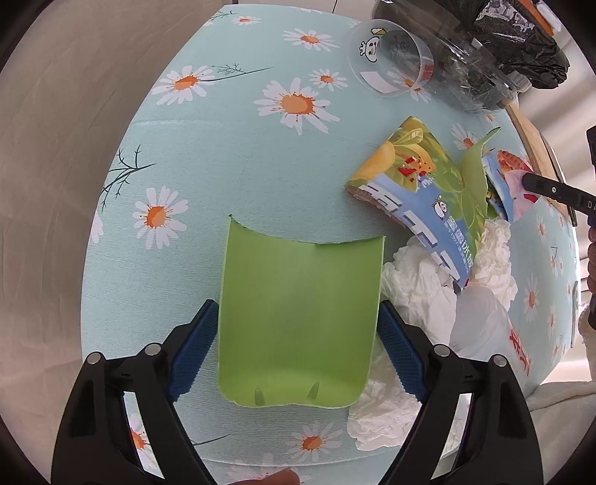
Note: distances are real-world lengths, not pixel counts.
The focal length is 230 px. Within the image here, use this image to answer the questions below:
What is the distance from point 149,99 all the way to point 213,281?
0.559 feet

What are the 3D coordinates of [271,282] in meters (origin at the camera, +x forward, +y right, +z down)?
(0.107, -0.012, 0.019)

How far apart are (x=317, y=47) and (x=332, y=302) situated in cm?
26.2

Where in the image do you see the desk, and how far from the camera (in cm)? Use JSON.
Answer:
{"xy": [224, 149], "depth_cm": 14.0}

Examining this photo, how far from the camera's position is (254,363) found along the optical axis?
9.4cm

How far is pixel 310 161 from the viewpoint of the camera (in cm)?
14.8

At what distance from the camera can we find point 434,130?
182 millimetres

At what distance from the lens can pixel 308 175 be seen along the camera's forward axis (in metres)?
0.14

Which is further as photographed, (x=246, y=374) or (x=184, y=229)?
(x=184, y=229)

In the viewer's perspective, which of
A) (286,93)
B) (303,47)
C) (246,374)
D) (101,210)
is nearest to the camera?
(246,374)

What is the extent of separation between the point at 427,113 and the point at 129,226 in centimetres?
28.7

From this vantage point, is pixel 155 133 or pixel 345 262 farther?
pixel 155 133

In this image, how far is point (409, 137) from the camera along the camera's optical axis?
0.13 meters

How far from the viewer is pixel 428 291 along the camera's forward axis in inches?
3.91

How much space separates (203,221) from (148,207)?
0.04 m

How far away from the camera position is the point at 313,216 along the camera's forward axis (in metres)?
0.14

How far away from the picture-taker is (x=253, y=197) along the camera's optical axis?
0.14 m

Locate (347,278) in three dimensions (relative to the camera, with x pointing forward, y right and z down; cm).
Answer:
(10.8, 2.4, 1.7)
